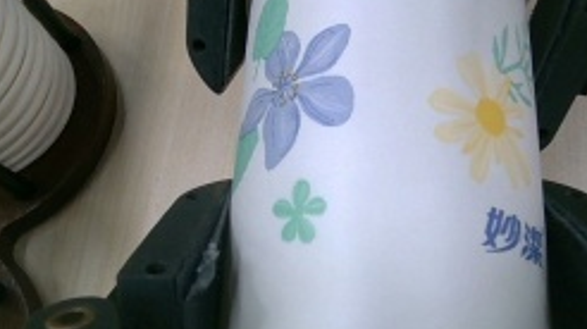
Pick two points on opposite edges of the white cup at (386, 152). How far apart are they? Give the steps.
Real span ≈ 4.3 cm
Endpoints: (239, 152), (538, 152)
Span in the image = 538 − 239 = 299 px
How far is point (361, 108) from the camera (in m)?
0.07
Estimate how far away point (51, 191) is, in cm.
18.9
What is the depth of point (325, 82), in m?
0.07
